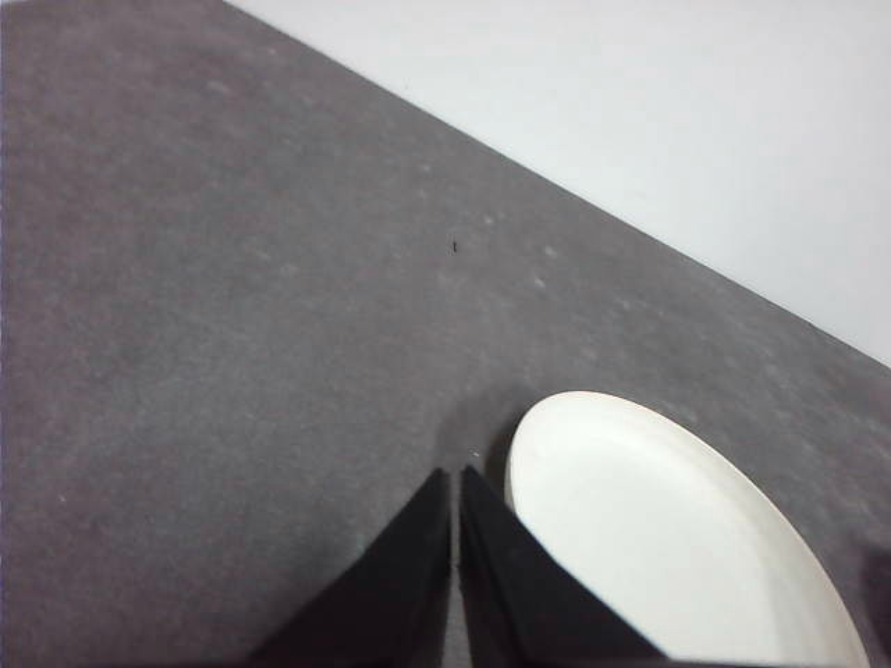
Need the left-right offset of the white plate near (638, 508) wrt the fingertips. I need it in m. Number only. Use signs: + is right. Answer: 0.098
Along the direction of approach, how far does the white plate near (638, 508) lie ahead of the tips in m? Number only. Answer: 0.185
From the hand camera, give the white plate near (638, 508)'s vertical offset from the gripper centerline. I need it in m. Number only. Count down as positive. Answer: 0.138
